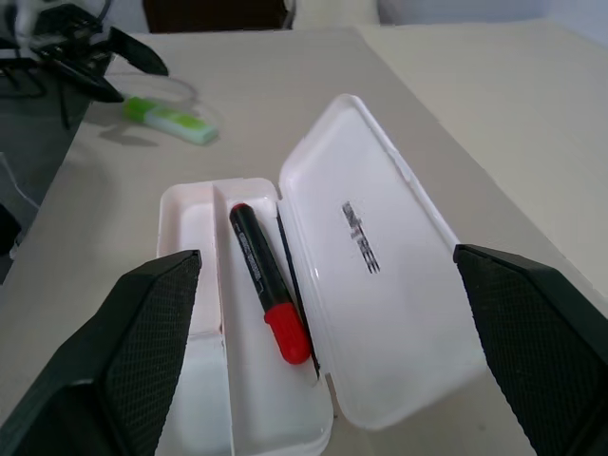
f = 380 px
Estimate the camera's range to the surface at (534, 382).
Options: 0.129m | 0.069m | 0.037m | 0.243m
0.069m
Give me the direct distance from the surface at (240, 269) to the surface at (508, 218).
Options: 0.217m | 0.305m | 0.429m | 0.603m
0.217m
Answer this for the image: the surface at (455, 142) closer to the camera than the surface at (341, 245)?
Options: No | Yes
No
